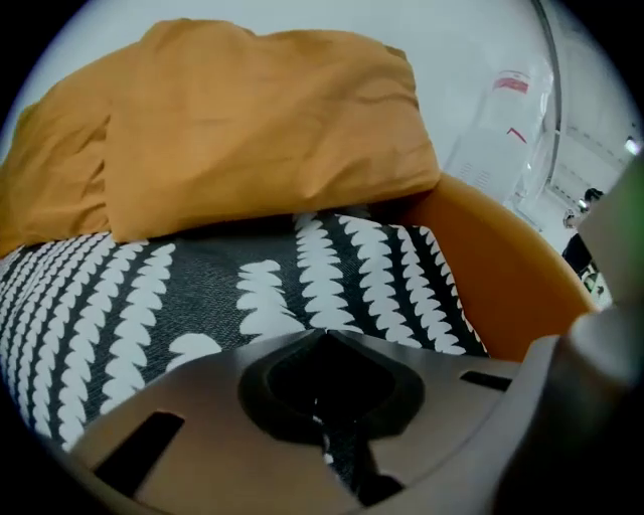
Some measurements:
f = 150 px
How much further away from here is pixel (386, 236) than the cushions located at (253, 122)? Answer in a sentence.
Depth difference is 8.8 cm.

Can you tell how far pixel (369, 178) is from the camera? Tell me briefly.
About 15.1 cm from the camera.

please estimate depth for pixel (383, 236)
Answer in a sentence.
I'd estimate 17.7 cm.

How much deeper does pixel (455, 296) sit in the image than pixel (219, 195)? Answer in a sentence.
That's about 5.0 cm.

